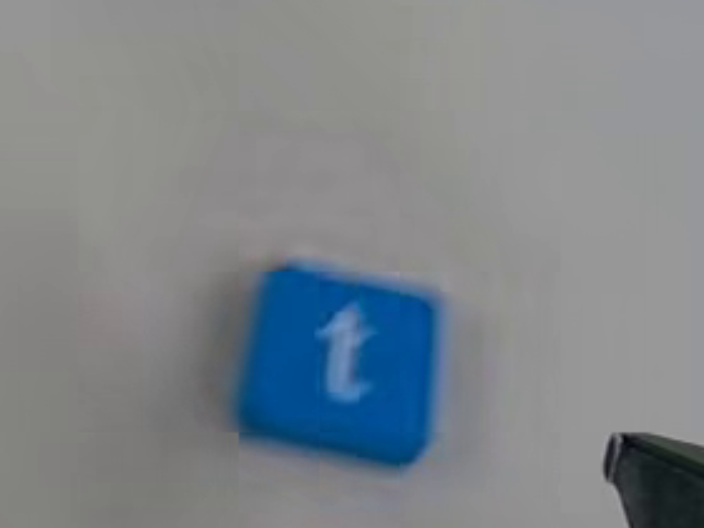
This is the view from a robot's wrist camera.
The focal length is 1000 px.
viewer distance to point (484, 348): 19cm
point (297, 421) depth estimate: 17cm
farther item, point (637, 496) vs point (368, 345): point (368, 345)
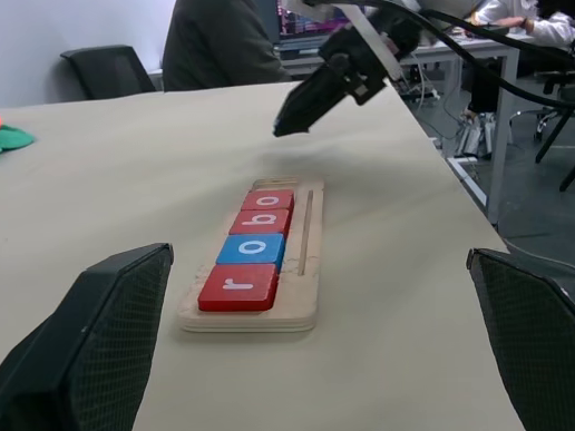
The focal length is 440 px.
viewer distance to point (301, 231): 24cm
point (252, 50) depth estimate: 94cm
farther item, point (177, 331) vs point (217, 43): point (217, 43)
